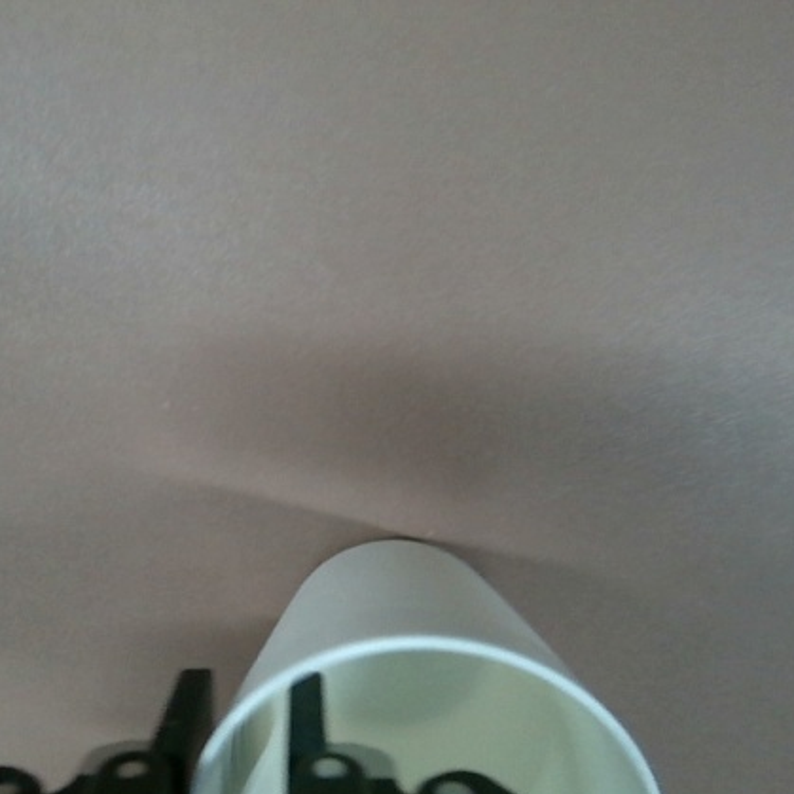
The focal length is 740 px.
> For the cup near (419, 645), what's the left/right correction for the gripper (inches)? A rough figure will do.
right 1
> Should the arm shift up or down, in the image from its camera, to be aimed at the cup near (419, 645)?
up
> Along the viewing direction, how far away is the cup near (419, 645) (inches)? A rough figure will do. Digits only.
4
